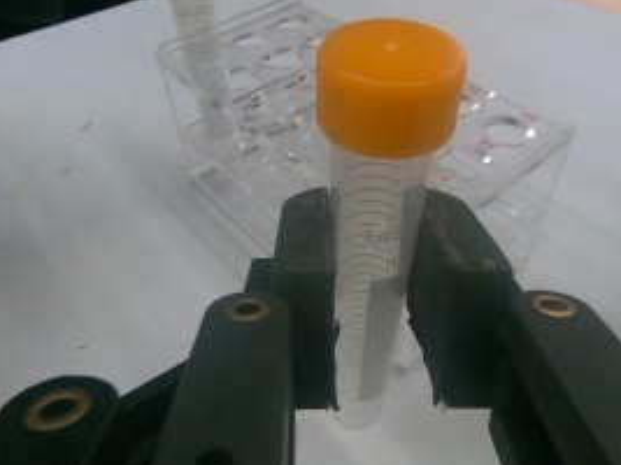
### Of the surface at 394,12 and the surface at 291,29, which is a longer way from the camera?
surface at 394,12

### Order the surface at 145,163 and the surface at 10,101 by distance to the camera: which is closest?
surface at 145,163

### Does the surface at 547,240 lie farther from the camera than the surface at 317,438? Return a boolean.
true

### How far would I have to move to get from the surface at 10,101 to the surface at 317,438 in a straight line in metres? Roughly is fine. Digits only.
0.30

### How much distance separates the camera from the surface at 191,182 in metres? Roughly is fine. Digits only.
0.27

